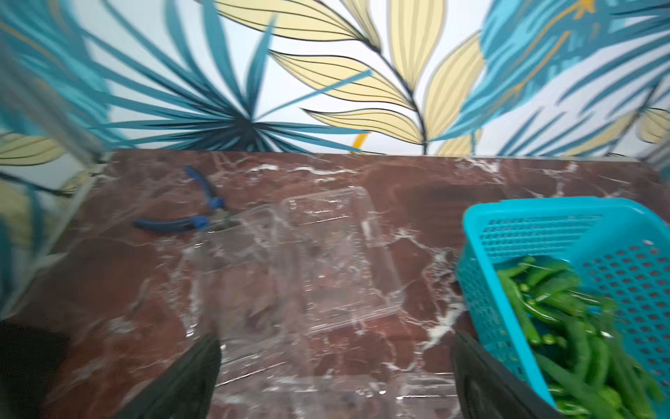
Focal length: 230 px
Where is the pepper located at 582,391 relative to my fingertips, in my own frame? Give it in cm.
Answer:
right 24 / down 16 / forward 6
What's the left-right separation from the fingertips to the teal basket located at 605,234? Give it in cm.
Answer:
right 38
Determine the axial distance between the fingertips and the teal basket. Give it in cm. Digits only.
Answer:
22
